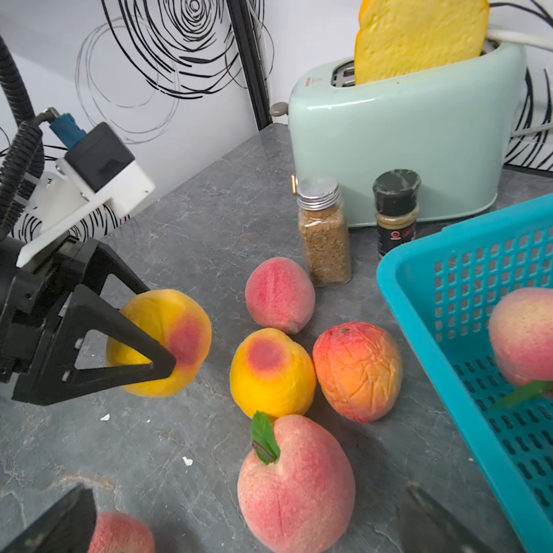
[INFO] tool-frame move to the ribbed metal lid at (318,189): right: 6.8 centimetres / up: 2.5 centimetres / forward: 26.1 centimetres
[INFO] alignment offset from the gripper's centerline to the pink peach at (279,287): right: 2.9 centimetres / down: 5.3 centimetres
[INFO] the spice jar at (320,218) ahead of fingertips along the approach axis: 25.9 centimetres
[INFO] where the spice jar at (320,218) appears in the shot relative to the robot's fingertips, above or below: above
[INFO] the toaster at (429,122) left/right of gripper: right
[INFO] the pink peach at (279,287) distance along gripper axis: 21.4 centimetres
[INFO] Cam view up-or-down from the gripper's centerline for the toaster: up
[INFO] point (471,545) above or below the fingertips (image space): below
